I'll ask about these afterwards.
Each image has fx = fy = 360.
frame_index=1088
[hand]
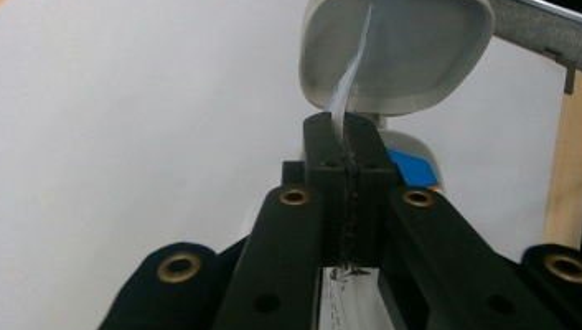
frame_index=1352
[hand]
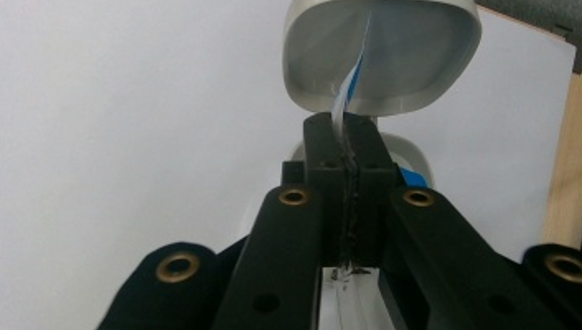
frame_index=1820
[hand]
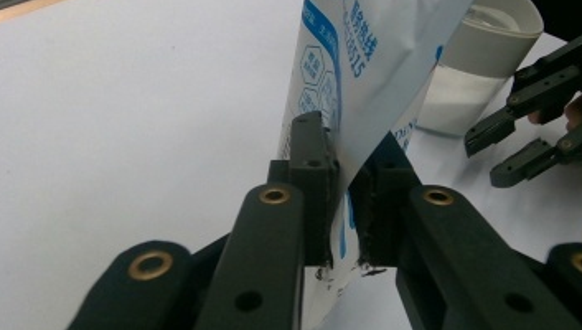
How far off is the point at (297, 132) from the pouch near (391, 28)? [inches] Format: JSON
{"value_in": 1.5}
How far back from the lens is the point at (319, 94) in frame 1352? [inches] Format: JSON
{"value_in": 6.6}
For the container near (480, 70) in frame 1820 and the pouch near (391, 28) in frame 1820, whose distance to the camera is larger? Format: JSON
{"value": "container"}
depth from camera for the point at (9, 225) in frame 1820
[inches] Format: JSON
{"value_in": 8.6}
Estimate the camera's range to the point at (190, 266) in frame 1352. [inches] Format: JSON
{"value_in": 2.5}
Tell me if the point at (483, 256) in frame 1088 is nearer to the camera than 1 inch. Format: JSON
{"value": false}
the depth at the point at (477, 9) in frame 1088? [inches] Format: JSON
{"value_in": 4.8}
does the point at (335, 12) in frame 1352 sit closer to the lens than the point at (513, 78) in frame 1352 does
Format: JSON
{"value": true}
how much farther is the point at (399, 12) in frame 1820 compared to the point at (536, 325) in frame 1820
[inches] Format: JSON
{"value_in": 1.1}
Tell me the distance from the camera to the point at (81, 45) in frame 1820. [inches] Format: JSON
{"value_in": 12.7}
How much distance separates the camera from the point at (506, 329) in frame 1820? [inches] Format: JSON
{"value_in": 1.8}
